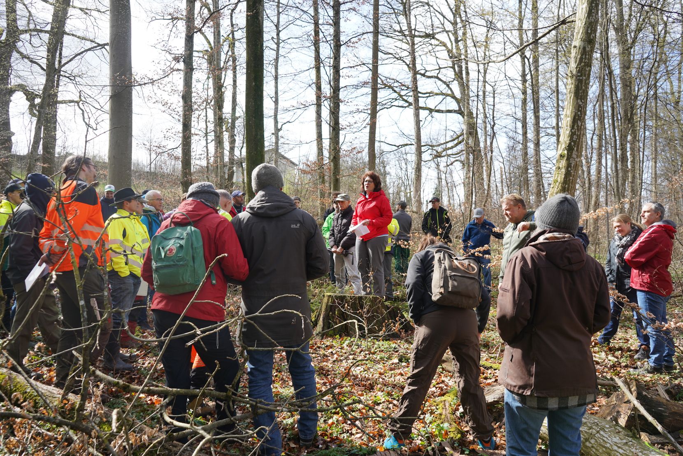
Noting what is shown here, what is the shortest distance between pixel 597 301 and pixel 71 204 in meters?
4.35

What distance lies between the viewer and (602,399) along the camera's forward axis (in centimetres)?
448

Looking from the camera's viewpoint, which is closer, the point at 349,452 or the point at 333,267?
the point at 349,452

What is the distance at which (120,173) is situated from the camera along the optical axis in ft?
22.8

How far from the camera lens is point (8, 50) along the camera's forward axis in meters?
11.4

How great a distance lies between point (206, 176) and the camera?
17.3 metres

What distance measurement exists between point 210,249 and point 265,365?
102cm

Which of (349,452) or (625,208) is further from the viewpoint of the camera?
(625,208)

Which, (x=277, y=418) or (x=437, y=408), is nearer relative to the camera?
(x=277, y=418)

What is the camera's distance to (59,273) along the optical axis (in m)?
3.50

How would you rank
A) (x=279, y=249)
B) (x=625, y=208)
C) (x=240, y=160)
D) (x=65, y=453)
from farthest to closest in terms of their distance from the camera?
(x=240, y=160), (x=625, y=208), (x=279, y=249), (x=65, y=453)

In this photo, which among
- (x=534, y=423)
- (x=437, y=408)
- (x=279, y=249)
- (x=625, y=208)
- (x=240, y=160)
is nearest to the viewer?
(x=534, y=423)

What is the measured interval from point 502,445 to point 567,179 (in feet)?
11.1

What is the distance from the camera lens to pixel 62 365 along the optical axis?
13.1 feet

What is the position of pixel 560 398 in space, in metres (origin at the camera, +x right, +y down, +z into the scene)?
(1.30, 1.02, 2.55)

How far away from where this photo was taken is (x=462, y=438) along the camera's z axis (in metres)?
3.79

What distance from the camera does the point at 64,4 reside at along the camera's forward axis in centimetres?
1027

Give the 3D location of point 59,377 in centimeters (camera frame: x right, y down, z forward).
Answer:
(-256, 136, 389)

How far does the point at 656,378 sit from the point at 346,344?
3.86 metres

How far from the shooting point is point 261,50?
20.2 ft

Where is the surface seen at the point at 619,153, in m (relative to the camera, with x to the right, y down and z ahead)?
(7.82, -2.09, 12.08)

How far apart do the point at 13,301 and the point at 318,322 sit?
4124 millimetres

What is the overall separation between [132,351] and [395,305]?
3775mm
